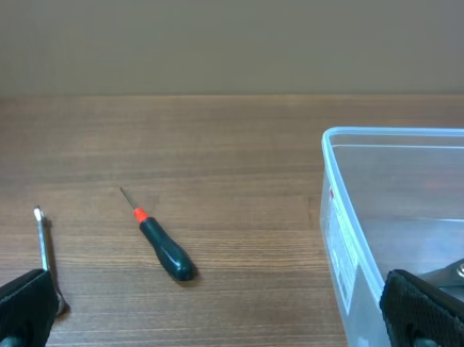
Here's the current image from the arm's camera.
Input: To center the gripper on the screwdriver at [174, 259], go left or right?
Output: left
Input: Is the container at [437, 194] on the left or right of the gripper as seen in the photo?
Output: right
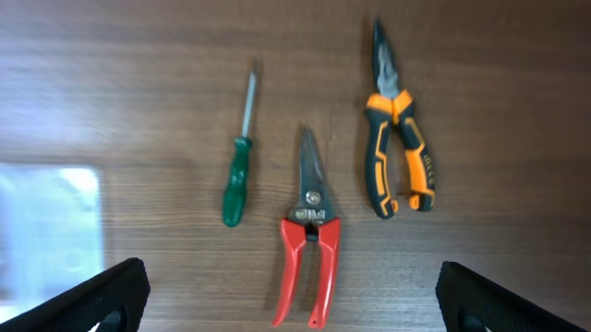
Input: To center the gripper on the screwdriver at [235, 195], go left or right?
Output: left
